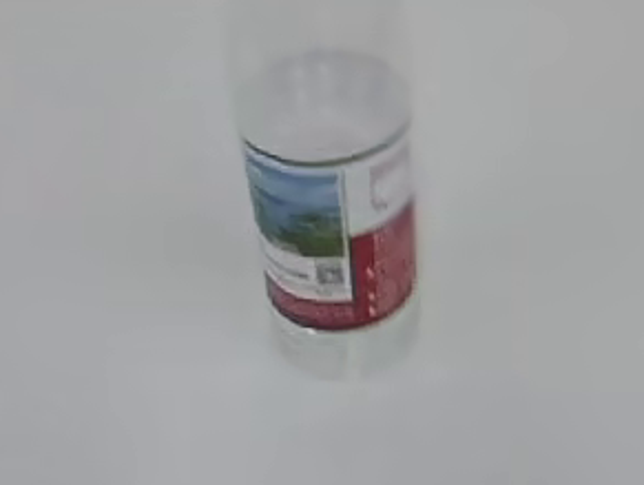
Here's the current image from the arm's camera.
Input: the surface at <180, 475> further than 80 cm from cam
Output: No
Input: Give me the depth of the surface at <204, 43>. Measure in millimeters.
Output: 581
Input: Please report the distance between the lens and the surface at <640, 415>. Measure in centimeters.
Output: 40.0
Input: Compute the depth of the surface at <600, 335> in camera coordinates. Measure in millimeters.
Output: 429
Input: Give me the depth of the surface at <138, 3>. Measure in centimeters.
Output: 60.9
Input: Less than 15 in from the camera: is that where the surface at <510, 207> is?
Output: No
